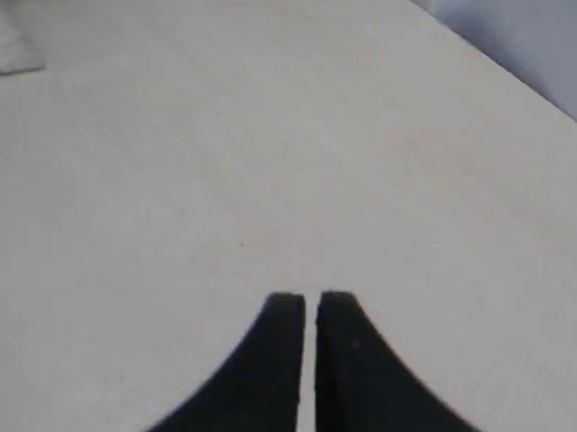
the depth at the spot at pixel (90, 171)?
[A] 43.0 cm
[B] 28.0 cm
A

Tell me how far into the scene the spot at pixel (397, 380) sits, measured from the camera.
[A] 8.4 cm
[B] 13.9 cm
A

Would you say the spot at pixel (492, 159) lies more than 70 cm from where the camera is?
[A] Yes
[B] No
B

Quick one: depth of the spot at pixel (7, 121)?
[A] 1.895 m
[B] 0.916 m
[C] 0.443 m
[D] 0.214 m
C

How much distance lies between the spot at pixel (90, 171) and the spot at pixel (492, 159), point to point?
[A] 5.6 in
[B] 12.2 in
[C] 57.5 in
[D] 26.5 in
B

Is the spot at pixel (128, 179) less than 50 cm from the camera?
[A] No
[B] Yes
B

